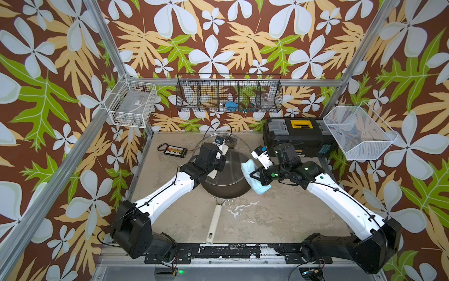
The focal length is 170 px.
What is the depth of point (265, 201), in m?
0.92
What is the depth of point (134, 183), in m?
1.04
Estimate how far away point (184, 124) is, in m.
1.23
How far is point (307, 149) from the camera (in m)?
1.02
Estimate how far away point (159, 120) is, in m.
1.19
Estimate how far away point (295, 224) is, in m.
0.84
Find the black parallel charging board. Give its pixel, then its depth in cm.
(171, 150), 110.8 cm
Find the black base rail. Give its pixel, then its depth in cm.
(193, 252), 76.3 cm
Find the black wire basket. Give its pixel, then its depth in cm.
(219, 92), 99.1 cm
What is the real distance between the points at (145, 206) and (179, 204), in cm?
47.9
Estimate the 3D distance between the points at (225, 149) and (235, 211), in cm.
32.6
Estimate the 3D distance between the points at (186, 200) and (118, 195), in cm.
35.2
